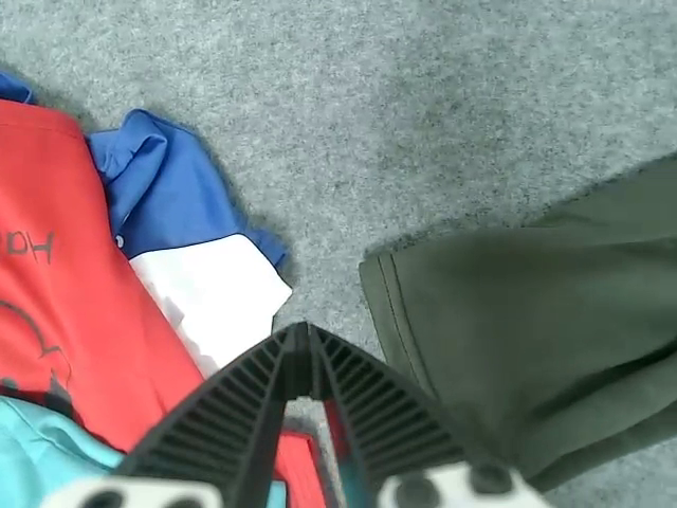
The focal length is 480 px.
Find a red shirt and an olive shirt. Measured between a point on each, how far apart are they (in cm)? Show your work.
Red shirt: pixel (63, 275), depth ≈ 23.9 cm
Olive shirt: pixel (529, 319), depth ≈ 26.4 cm
Gap in the image plane ≈ 24.3 cm
Depth gap = 26.4 - 23.9 = 2.5 cm
Straight-line distance = √(gap in the image plane² + depth gap²) = √(24.3² + 2.5²) = 24.4 cm
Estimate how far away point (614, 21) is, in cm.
26.8
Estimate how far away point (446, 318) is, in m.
0.27
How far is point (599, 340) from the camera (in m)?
0.26
